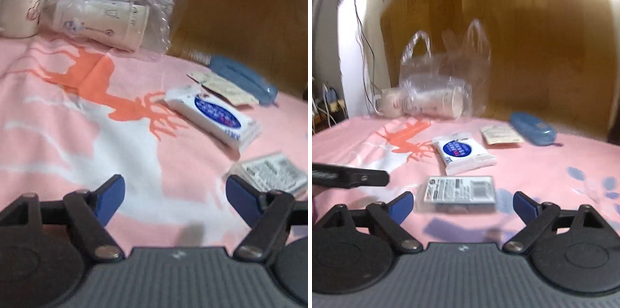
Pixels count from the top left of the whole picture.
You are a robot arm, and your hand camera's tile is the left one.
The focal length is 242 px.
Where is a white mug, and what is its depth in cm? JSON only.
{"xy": [17, 9], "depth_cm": 26.9}
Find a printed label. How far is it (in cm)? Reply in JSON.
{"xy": [275, 172], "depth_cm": 21.5}
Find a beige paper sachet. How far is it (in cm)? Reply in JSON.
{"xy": [223, 87], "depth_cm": 35.8}
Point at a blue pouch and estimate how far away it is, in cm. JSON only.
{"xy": [243, 78], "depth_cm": 41.1}
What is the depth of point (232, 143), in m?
0.235
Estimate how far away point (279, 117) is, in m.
0.365
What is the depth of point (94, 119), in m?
0.199
